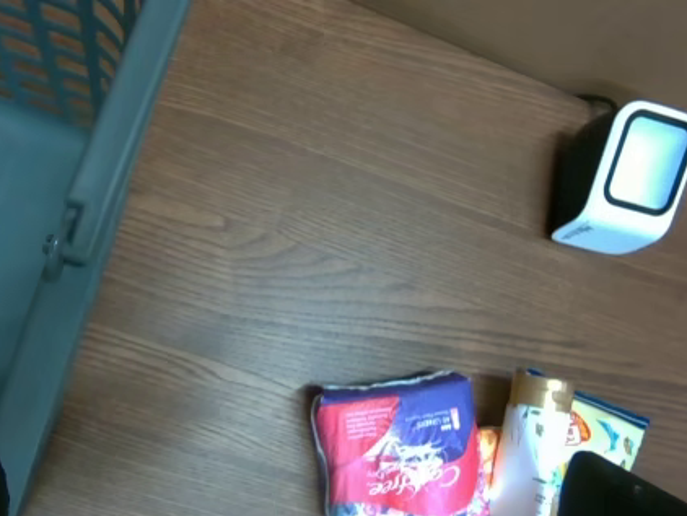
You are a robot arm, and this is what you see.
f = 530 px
Prompt: Hey, is the gold cap within 30cm of your fingertips right now?
Options: Yes | No
Response: No

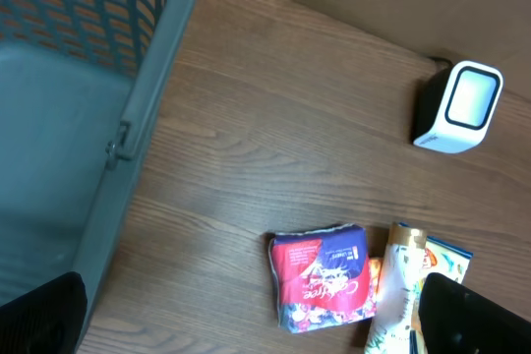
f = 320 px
Prompt: Hey, is the gold cap within 80cm of your fingertips right now?
Options: No | Yes
Response: Yes

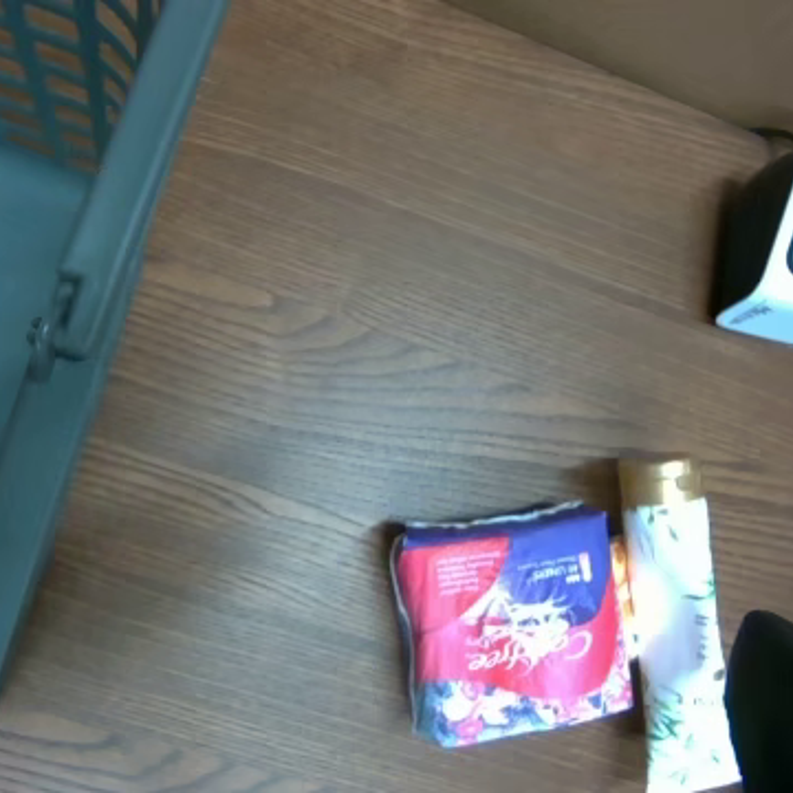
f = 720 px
Prompt: Hey, is the gold cap within 80cm of your fingertips right now?
Options: Yes | No
Response: Yes

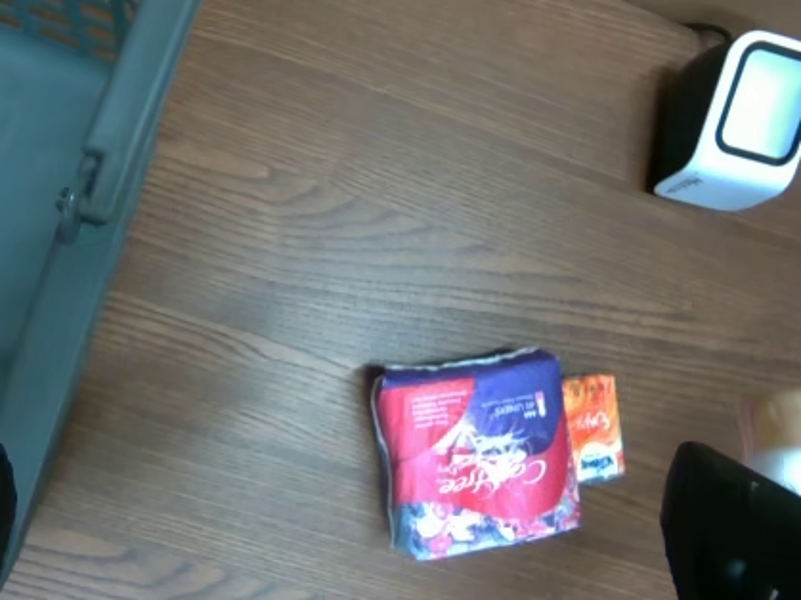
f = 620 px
Prompt: Hey, is the orange pack within 30cm of your fingertips right now?
Options: No | Yes
Response: No

